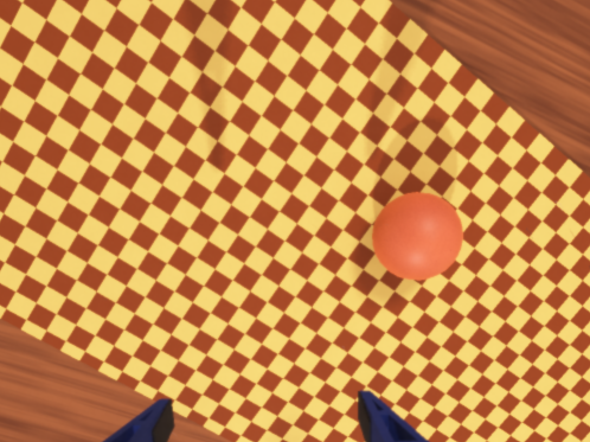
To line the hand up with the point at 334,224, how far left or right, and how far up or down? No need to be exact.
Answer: 3 centimetres right and 6 centimetres up
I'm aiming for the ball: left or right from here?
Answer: Right
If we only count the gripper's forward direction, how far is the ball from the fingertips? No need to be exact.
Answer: Around 4 centimetres
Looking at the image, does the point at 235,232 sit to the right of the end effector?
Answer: No
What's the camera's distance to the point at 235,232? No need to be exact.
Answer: Around 21 centimetres
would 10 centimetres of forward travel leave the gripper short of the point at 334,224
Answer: No
